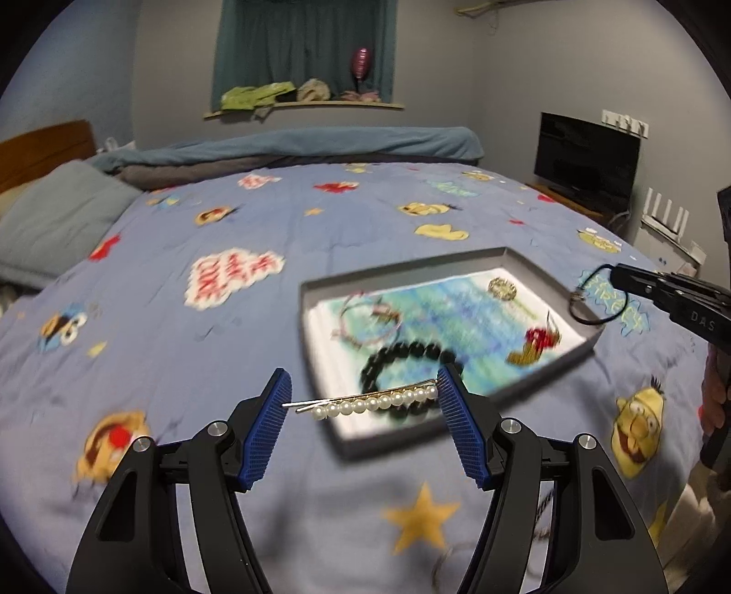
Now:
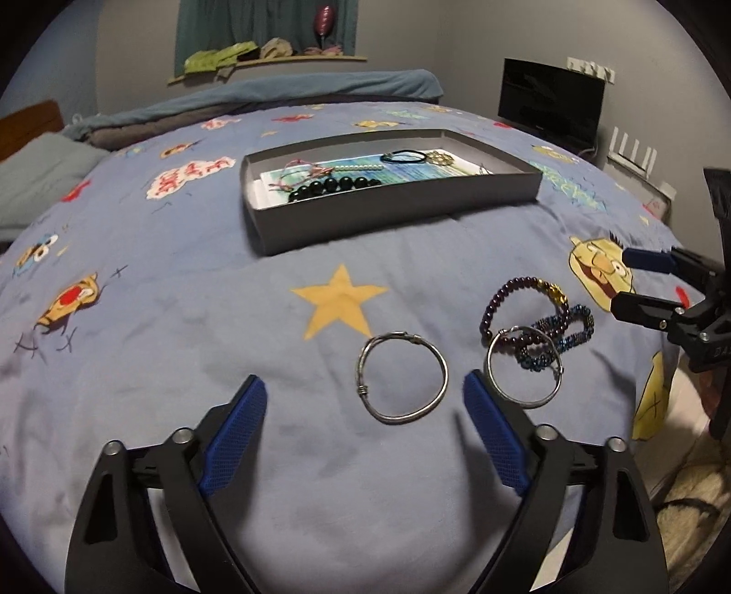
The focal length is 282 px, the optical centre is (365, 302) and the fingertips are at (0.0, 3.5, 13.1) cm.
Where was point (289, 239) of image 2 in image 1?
[373, 449]
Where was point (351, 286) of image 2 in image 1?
[432, 507]
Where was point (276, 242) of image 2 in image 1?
[360, 451]
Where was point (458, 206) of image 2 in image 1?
[528, 387]
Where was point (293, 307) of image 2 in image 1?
[382, 531]
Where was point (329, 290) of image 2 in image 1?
[414, 514]
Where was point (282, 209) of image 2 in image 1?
[372, 436]
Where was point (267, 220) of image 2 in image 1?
[355, 445]
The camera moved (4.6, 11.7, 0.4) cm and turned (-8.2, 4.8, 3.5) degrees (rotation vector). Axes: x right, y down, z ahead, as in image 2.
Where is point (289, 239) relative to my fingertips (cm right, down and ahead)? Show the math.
Match in image 1: (373, 449)
Lens distortion: too large to triangulate
Estimated depth ≈ 18.2 cm
Right of the camera ≈ -5.1 cm
Down from the camera ≈ -4.2 cm
Offset = (right, down, depth) - fingertips = (-5.1, -4.2, 18.2) - (0.0, 3.5, 13.1) = (-5.1, -7.7, 5.1) cm
Would closing now pinch that exact spot? no
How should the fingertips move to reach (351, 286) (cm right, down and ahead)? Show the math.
Match in image 1: (432, 507)
Lens distortion: too large to triangulate
Estimated depth ≈ 16.1 cm
Right of the camera = (x - centre x) · depth / focal length = (351 - 365) · 16.1 / 282 = -0.8 cm
Down from the camera = (y - centre y) · depth / focal length = (286 - 302) · 16.1 / 282 = -0.9 cm
Offset = (right, down, depth) - fingertips = (-0.8, -0.9, 16.1) - (0.0, 3.5, 13.1) = (-0.8, -4.4, 3.0) cm
Would closing now pinch that exact spot? no
